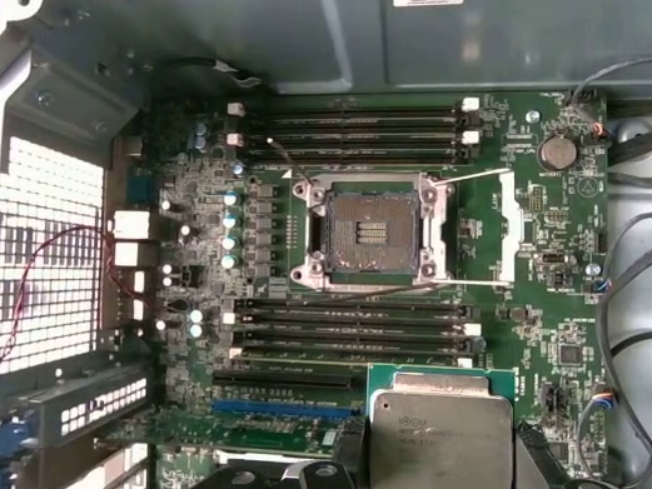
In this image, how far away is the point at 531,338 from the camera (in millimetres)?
293

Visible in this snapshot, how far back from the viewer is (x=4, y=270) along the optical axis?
232mm

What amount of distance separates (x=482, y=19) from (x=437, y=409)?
0.579 ft

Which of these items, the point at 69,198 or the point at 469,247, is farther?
the point at 469,247

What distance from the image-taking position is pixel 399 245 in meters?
0.31

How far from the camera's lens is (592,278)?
290 millimetres

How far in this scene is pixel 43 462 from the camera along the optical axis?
230mm

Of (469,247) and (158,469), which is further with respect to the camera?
(158,469)

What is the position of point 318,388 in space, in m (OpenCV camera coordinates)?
(-0.005, 0.091, 0.314)

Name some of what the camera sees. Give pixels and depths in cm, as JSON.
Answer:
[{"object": "cpu", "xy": [441, 440], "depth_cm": 14.9}]

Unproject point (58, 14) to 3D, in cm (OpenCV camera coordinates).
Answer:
(-11.8, -10.2, 21.9)

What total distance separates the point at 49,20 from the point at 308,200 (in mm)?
164

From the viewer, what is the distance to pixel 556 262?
0.28 metres

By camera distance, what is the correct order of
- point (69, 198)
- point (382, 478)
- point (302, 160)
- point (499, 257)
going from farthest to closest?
point (302, 160)
point (499, 257)
point (69, 198)
point (382, 478)

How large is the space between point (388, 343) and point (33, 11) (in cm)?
24.2

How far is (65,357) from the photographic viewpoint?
0.28 meters

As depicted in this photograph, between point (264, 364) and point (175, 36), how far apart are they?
0.655ft

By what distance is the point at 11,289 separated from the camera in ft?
0.77
